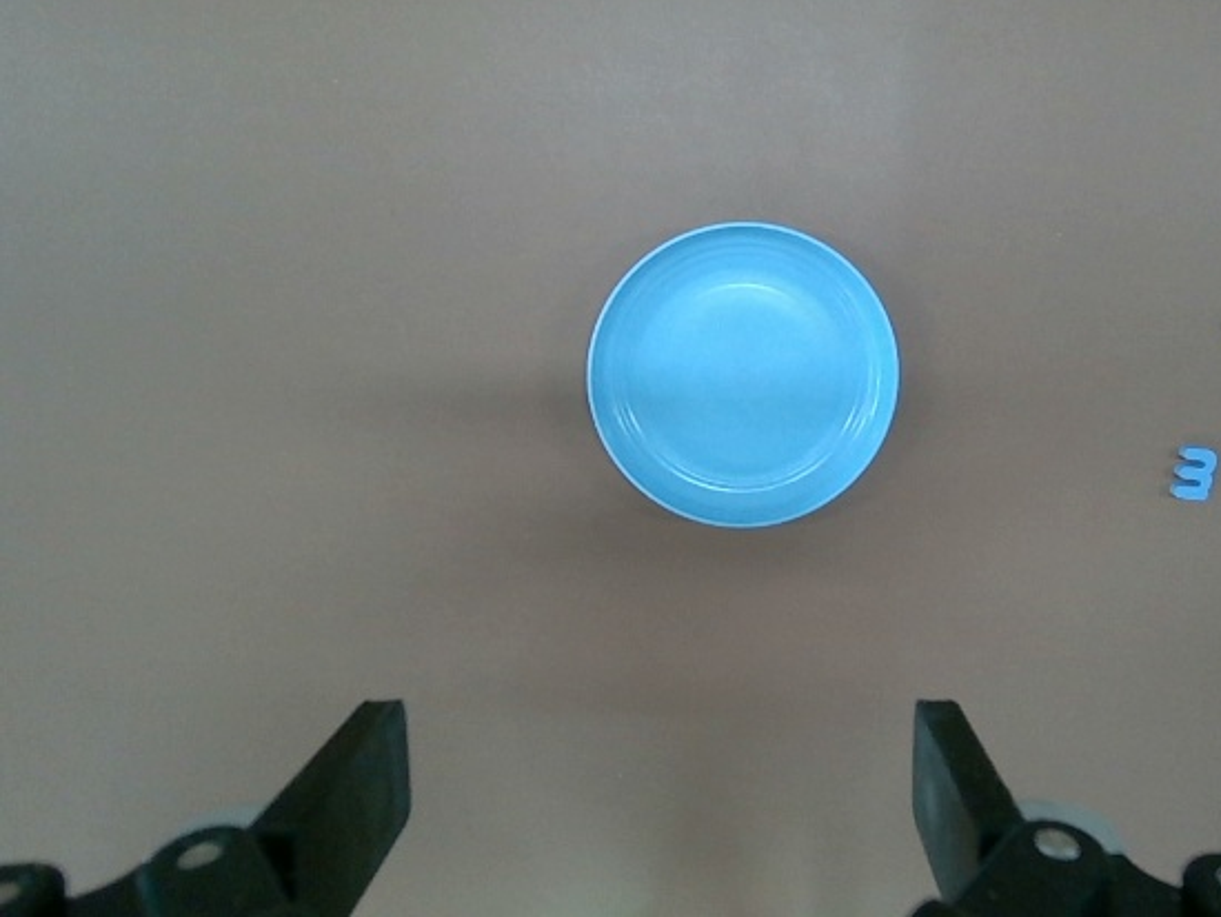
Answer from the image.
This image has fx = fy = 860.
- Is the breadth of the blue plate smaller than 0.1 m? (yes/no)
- No.
